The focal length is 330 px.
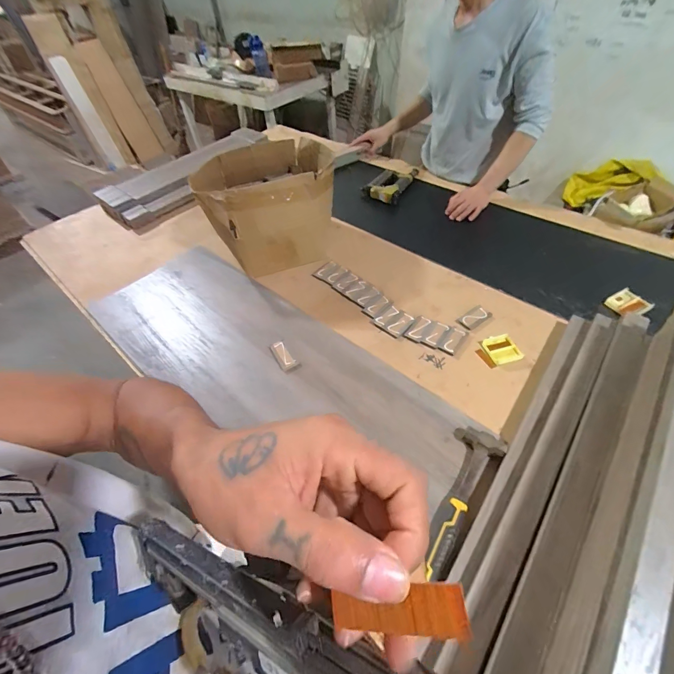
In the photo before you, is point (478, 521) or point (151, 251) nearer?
point (478, 521)

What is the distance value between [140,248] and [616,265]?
148.5cm

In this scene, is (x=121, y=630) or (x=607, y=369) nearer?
(x=121, y=630)

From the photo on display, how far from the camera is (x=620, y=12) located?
176.5 centimetres

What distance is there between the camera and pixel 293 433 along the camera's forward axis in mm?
155

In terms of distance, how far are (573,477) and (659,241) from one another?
0.884 metres

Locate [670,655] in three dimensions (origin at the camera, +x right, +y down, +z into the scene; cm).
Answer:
(28.4, 27.1, 28.3)

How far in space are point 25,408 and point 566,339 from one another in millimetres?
880

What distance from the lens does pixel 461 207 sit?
1075 mm

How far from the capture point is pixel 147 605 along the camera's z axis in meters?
0.263

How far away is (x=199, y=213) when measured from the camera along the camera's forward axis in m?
1.147

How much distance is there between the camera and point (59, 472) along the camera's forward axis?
26.9 cm

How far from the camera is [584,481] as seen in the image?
49.0 cm

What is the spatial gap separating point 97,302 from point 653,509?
1198 millimetres

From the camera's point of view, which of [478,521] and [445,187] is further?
[445,187]

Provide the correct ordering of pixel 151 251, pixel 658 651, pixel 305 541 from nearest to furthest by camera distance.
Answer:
pixel 305 541 → pixel 658 651 → pixel 151 251

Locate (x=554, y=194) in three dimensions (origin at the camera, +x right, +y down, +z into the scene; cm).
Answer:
(148.2, -96.8, 226.0)

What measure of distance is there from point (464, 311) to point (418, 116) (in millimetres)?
937

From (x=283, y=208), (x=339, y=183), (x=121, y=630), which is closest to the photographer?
(x=121, y=630)

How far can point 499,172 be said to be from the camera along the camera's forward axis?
1074mm

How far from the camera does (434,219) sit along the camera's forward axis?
1.096 metres

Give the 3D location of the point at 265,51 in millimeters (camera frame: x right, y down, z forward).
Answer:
(-465, -1868, 2168)

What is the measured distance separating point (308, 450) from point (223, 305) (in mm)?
798
